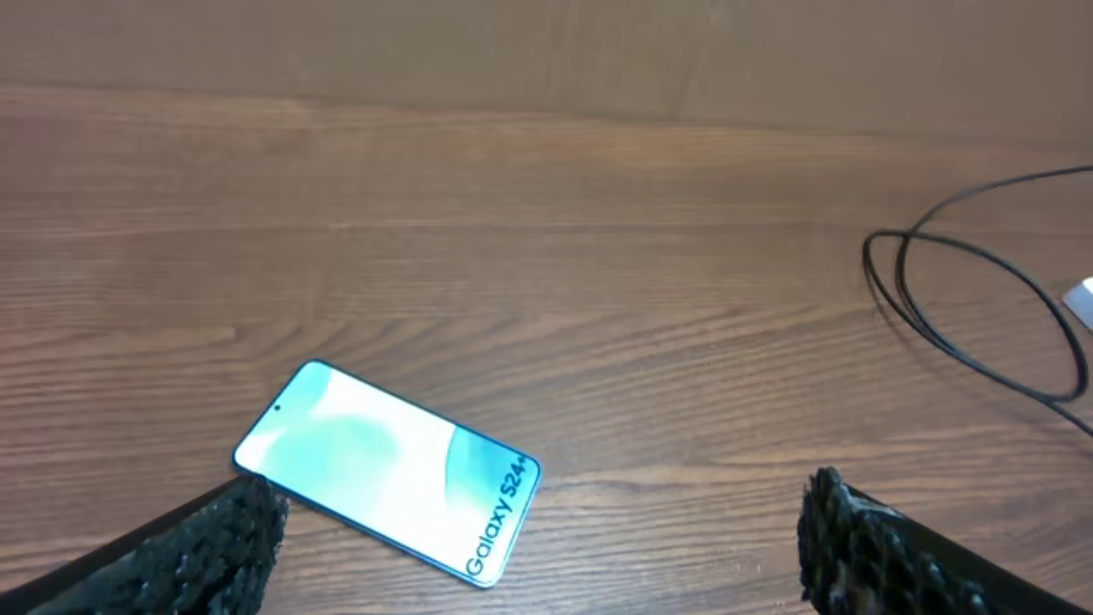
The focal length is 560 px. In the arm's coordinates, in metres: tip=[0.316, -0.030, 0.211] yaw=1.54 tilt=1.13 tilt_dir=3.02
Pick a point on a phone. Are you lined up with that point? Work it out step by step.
Phone: pixel (366, 455)
Spot straight below the gripper: below the picture
Gap right in the picture ~ -0.059 m
Gap up in the picture ~ 0.093 m
Picture right, in the arm's axes = (cos(yaw), sin(yaw)) = (cos(1.54), sin(1.54)) = (0.031, 1.000)
Picture up, in the arm's axes = (-sin(yaw), cos(yaw)) = (-1.000, 0.031)
Move = gap right * picture right + gap up * picture up = -0.059 * (0.031, 1.000) + 0.093 * (-1.000, 0.031) = (-0.095, -0.056) m
Goal = tip + move = (0.316, -0.030) + (-0.095, -0.056) = (0.221, -0.086) m
Distance to move = sqrt((-0.095)**2 + (-0.056)**2) = 0.110 m
Lined up (within 0.02 m)? 0.110 >= 0.02, so no
